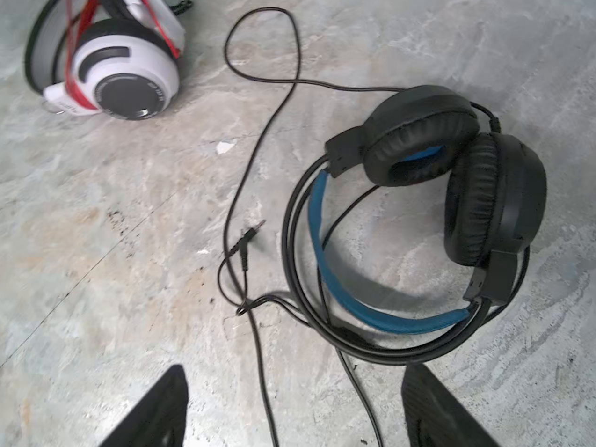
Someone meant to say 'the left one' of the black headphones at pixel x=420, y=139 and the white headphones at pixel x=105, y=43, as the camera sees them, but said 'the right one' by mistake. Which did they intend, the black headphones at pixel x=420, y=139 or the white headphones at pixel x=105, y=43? the white headphones
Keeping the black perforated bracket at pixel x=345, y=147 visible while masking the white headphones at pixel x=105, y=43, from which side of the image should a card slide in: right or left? left
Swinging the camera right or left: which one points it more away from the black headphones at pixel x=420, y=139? left
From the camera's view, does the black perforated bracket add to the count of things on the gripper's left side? no
